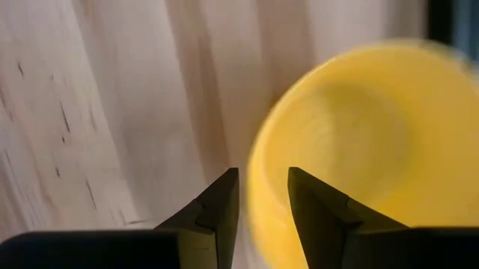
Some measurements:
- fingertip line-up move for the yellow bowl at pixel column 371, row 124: right: 7.1 centimeters / up: 0.9 centimeters
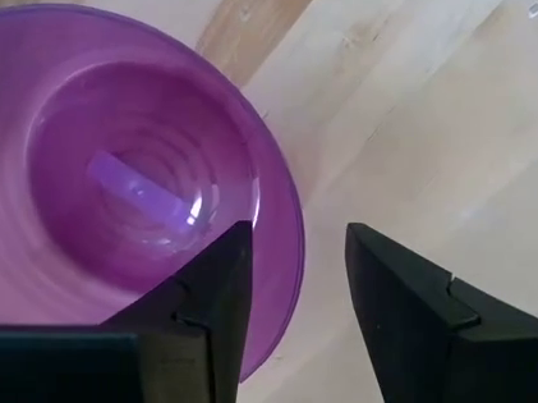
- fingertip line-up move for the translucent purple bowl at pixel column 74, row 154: left: 8.4 centimeters / up: 0.9 centimeters
